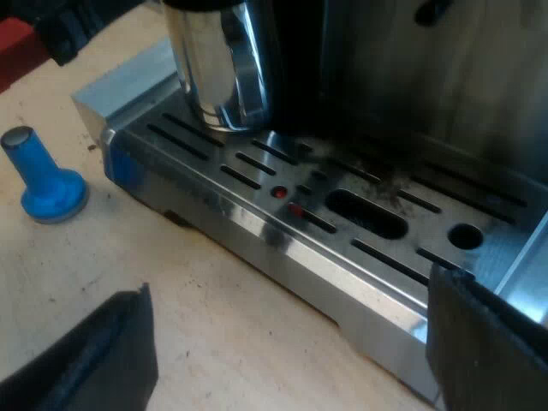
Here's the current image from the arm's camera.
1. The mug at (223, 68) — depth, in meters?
0.346 meters.
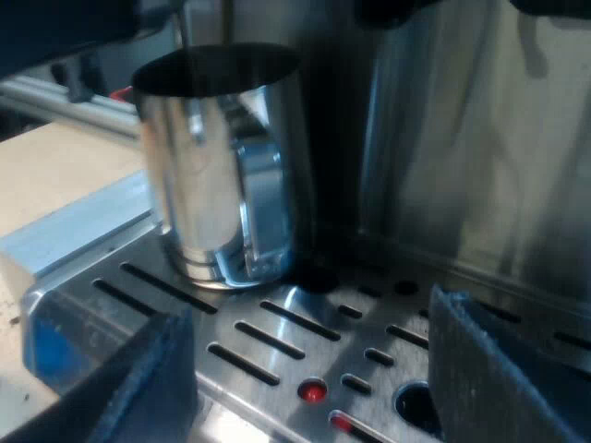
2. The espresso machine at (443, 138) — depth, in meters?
0.251 meters.
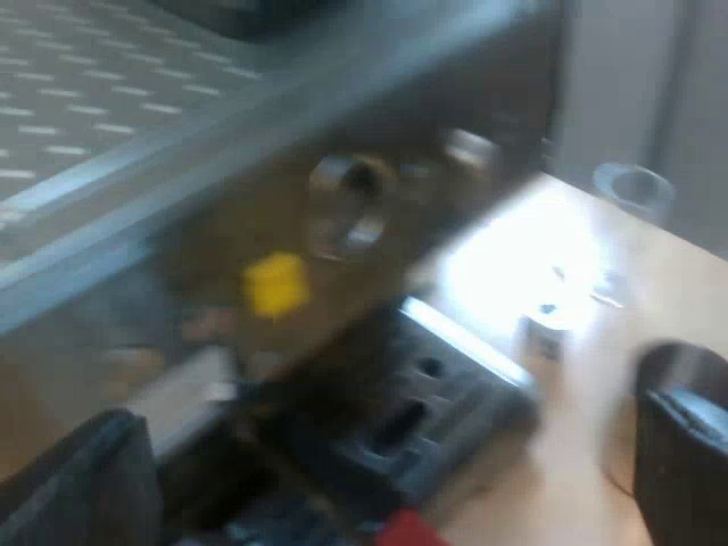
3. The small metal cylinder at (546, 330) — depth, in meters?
0.567 meters.
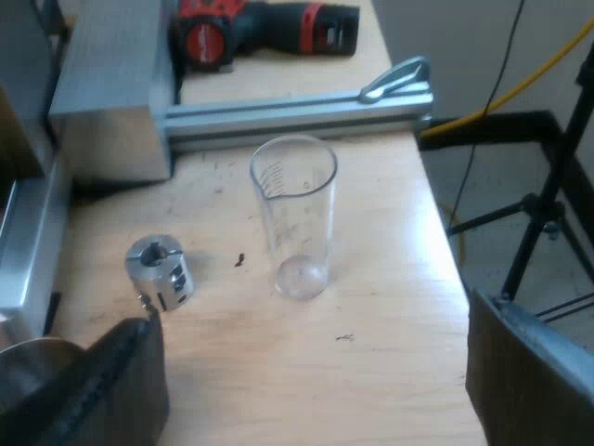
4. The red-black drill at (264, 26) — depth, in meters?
0.619 meters.
